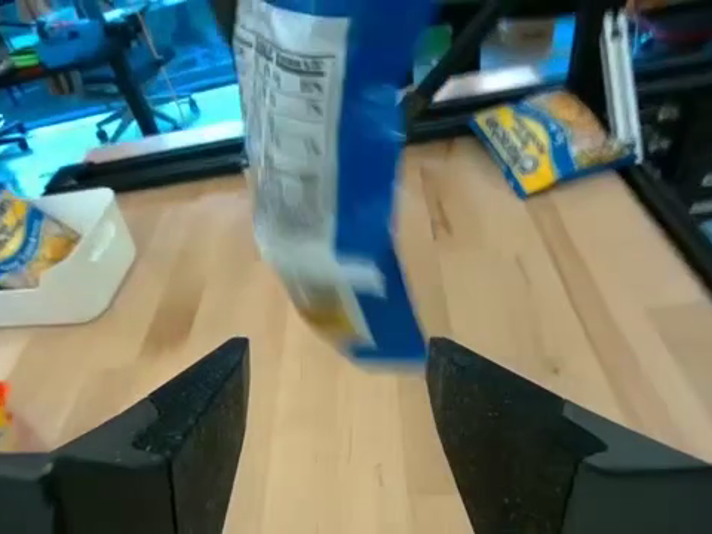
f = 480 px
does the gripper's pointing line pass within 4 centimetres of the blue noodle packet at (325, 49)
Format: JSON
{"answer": false}
